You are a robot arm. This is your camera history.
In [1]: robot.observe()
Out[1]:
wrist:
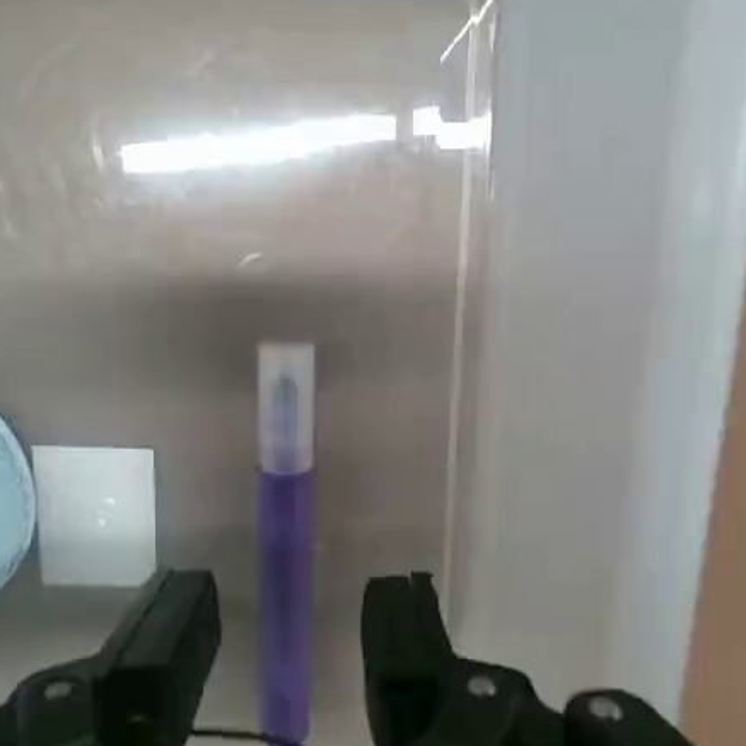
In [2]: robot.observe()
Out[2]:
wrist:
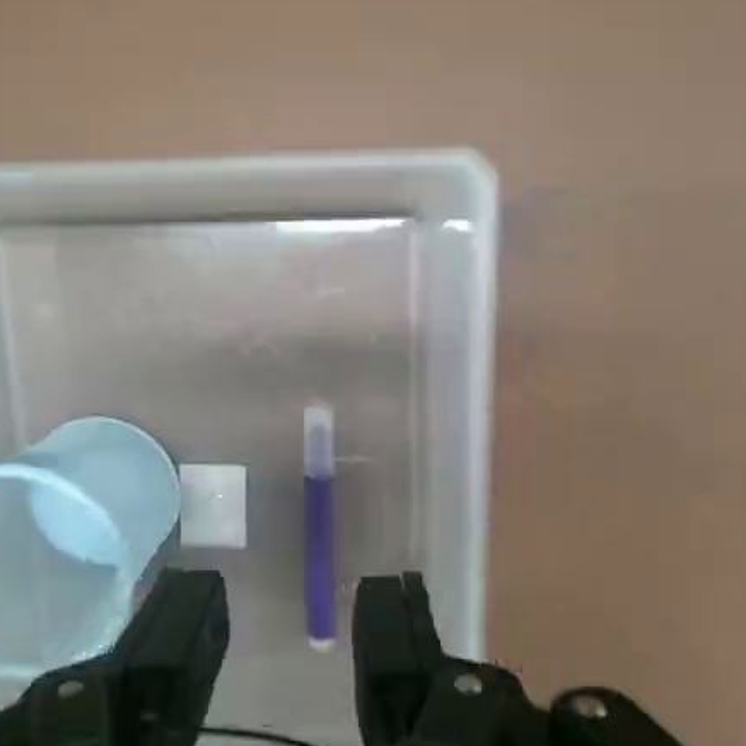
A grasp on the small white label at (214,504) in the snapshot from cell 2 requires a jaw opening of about 3.4 centimeters.
